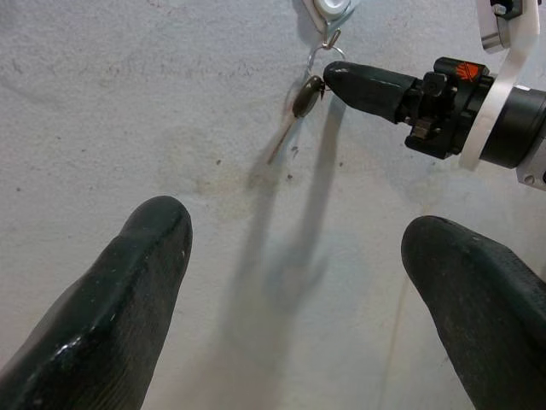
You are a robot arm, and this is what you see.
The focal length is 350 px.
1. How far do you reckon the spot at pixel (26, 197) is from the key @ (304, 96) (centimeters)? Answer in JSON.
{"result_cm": 21.1}
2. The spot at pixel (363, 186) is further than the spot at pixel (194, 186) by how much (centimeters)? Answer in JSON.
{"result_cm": 6.7}
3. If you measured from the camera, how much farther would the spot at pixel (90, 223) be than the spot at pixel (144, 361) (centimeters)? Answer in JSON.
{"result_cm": 18.3}
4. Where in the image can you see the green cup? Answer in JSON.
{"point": null}
